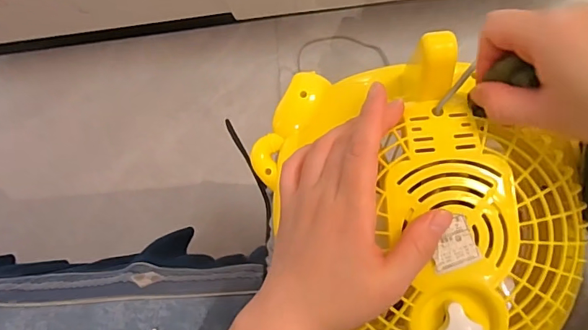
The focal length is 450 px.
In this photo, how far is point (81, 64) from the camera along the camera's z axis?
3.254ft

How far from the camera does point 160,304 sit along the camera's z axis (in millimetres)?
514

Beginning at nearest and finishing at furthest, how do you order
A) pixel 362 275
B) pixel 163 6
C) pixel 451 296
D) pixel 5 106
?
pixel 362 275 < pixel 451 296 < pixel 163 6 < pixel 5 106

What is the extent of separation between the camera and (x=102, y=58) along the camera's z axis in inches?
38.73

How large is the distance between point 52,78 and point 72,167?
0.695 feet

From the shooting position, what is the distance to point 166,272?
57.9 cm

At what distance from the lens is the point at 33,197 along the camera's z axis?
97.2 cm

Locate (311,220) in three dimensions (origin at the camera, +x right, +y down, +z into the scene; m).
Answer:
(0.010, 0.033, 0.266)

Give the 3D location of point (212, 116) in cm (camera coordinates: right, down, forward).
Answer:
(-16.7, -9.9, 94.1)

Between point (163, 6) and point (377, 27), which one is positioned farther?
point (377, 27)

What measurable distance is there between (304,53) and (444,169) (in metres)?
0.682

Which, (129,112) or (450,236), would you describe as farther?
(129,112)

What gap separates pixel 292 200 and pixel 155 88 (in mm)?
752

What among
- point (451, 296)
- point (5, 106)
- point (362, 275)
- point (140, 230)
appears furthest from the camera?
point (5, 106)

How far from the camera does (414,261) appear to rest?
25.2 cm

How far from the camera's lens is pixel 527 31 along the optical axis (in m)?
0.245

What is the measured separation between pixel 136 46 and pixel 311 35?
37.2cm

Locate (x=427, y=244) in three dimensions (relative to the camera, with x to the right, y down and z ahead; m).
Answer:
(0.077, 0.046, 0.255)

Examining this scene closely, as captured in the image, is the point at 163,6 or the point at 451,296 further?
the point at 163,6

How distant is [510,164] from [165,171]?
2.522ft

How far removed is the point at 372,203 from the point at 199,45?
789 millimetres

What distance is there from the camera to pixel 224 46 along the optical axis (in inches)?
37.47

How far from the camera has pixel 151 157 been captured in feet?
3.086
